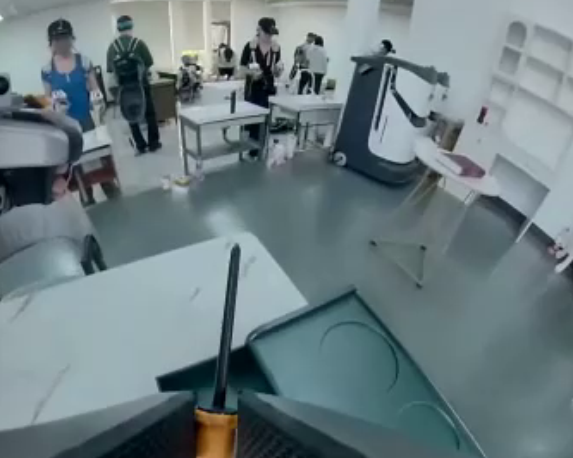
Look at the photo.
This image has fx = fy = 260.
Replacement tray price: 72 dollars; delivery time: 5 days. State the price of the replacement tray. 72 dollars
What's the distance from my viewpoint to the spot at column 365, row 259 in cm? 160.5 cm
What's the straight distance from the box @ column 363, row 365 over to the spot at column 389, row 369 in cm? 2.6 cm
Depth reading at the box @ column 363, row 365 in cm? 22.1 cm
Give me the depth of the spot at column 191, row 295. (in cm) 33.4 cm
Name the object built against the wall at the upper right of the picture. A white shelving unit
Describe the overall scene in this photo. This is a bright indoor room with white walls and a grey floor, where several people stand around worktables. In the foreground, a gripper holds a tool with a thin dark shaft near a white table and a dark green tray. A tall grey and white machine on wheels stands towards the back.
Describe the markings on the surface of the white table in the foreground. The white tabletop has thin grey veins running across it, like marble.
